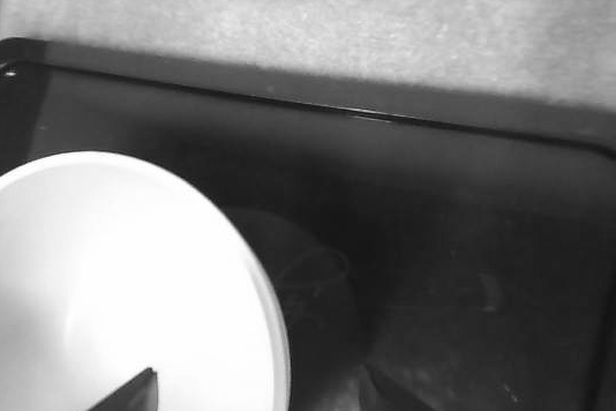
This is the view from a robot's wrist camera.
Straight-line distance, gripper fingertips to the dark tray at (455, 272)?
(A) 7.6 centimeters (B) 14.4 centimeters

A

